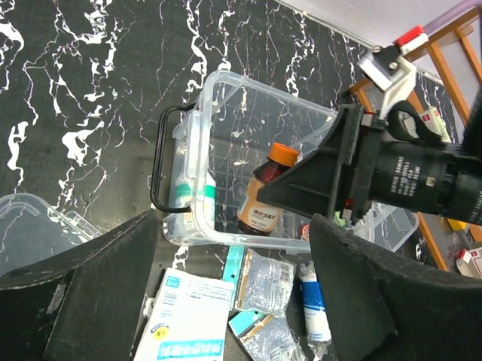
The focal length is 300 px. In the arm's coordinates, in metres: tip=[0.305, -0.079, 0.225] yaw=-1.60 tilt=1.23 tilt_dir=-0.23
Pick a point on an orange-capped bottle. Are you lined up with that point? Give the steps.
Orange-capped bottle: pixel (257, 216)
Going straight down, the gripper lands at: (141, 248)
Gap right in the image ~ 0.096 m
Gap up in the image ~ 0.032 m
Image right, in the arm's axes = (cos(yaw), sin(yaw)) = (cos(-1.60), sin(-1.60)) = (-0.029, -1.000)
Image up, in the arm's axes = (-sin(yaw), cos(yaw)) = (1.000, -0.029)
Move = gap right * image right + gap up * image up = 0.096 * (-0.029, -1.000) + 0.032 * (1.000, -0.029) = (0.029, -0.097) m
New position = tip + move = (0.305, -0.079) + (0.029, -0.097) = (0.334, -0.176) m
Length of the move = sqrt(0.029**2 + (-0.097)**2) = 0.101 m
Lined up (within 0.02 m)? 0.101 >= 0.02, so no
